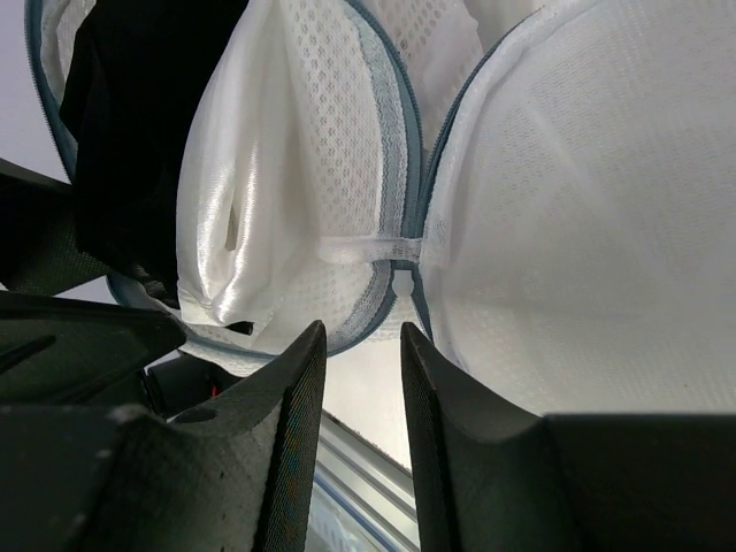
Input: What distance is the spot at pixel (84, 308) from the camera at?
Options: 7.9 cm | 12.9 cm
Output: 12.9 cm
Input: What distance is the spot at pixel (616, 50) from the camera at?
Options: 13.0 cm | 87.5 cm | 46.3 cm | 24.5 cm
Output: 13.0 cm
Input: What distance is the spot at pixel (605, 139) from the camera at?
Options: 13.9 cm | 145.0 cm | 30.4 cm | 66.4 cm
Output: 13.9 cm
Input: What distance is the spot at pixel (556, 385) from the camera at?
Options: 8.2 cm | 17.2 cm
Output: 17.2 cm
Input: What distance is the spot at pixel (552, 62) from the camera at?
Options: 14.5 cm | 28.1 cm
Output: 14.5 cm
